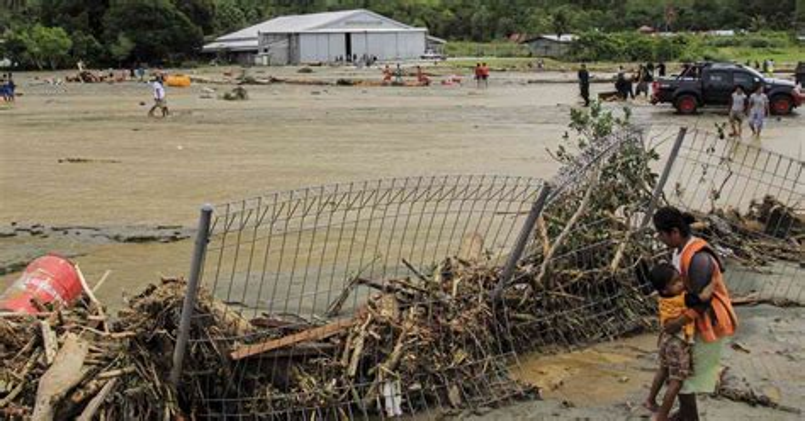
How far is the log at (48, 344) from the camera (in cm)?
560.2
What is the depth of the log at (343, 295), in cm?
714.1
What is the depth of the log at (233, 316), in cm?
603.1
